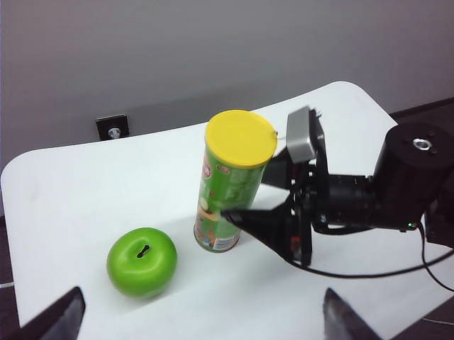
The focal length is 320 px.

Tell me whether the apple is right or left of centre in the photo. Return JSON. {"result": "left"}
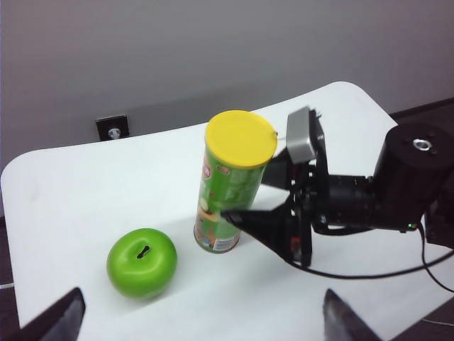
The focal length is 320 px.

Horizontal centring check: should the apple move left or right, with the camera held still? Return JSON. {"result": "right"}
